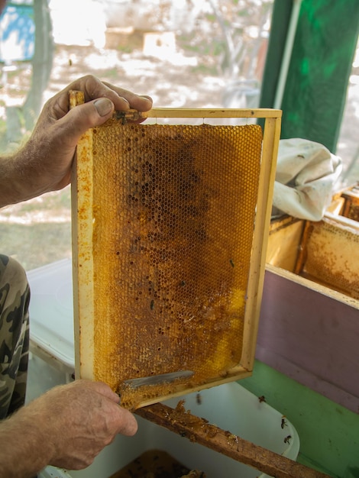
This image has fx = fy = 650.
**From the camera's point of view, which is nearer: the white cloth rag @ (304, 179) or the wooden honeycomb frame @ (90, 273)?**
The wooden honeycomb frame is nearer.

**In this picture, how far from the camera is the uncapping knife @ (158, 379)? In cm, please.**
Looks like 105.9 cm.

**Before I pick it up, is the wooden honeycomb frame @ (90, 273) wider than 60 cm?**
no

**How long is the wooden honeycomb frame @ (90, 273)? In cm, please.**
Around 45.0 cm long.

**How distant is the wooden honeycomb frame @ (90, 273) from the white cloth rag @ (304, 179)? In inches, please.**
It's about 24.1 in.

